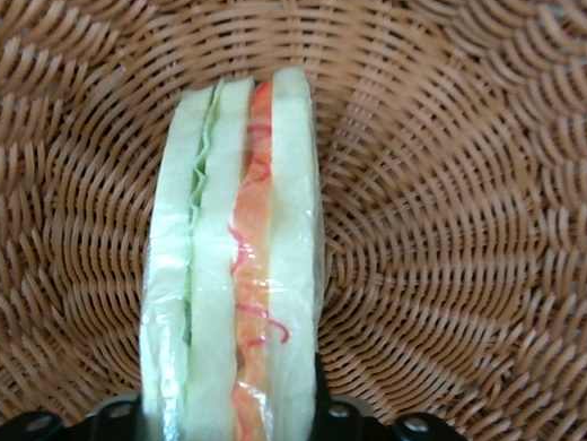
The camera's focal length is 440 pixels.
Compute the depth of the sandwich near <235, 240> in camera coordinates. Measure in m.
approx. 0.120 metres
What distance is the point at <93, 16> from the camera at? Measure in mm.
approx. 153 millimetres
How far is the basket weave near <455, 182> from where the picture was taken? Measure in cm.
approx. 18.1 centimetres
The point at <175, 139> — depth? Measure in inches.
approx. 5.5 inches
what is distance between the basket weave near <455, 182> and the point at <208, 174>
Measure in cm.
approx. 10.4 centimetres
